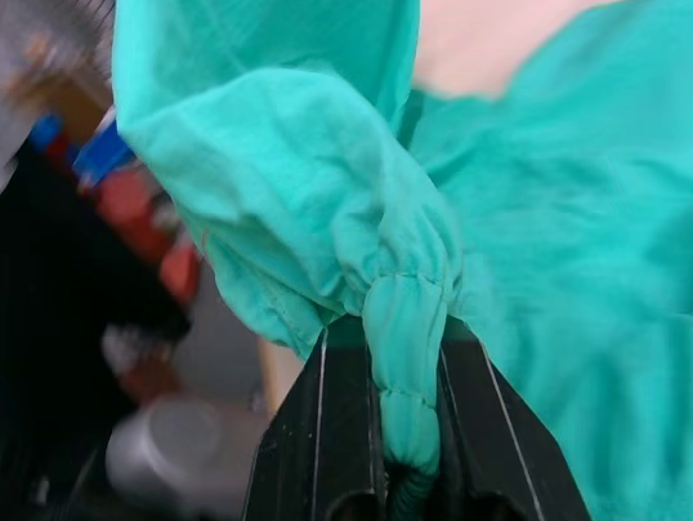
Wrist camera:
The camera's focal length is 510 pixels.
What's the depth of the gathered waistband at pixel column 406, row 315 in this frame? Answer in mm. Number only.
73
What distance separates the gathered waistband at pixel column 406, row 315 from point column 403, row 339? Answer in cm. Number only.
0.4
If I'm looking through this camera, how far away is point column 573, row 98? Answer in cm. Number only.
23.8
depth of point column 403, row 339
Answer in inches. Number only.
2.8
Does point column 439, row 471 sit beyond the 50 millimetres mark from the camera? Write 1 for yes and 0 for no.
1
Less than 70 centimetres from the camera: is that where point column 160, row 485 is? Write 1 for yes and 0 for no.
1
